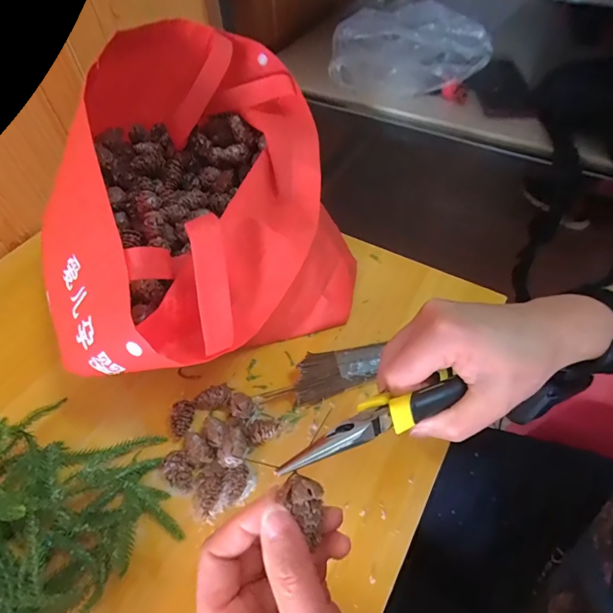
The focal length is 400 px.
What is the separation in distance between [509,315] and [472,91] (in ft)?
1.709

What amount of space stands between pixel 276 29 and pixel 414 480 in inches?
35.16

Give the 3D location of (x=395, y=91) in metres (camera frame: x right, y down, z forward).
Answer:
(0.143, -0.345, 0.641)

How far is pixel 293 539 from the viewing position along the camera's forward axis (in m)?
0.168

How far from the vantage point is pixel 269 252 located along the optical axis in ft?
1.116

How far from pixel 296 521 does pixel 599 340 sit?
204 millimetres

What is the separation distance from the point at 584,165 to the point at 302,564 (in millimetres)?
588

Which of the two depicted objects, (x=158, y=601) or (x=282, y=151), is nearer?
(x=158, y=601)

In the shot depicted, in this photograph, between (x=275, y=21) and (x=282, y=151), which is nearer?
(x=282, y=151)

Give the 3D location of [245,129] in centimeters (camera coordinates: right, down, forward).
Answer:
(-7.2, -20.8, 47.0)

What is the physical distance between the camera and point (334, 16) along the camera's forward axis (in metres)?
0.783

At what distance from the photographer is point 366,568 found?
1.026 feet

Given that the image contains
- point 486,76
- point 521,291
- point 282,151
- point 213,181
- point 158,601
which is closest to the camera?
point 158,601

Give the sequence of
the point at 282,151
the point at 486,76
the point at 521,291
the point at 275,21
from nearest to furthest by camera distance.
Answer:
the point at 282,151 → the point at 486,76 → the point at 521,291 → the point at 275,21

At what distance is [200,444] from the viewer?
0.359m

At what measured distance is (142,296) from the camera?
36.1 centimetres

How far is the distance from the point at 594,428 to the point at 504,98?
19.65 inches

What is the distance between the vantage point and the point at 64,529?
314mm

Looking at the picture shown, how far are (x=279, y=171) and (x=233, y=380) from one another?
216mm

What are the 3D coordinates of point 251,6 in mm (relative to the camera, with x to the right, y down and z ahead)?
(-107, -589, 783)

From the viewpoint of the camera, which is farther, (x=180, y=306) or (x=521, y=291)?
(x=521, y=291)

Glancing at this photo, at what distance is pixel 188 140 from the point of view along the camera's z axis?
46.9cm

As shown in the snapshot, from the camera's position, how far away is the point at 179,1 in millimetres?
646
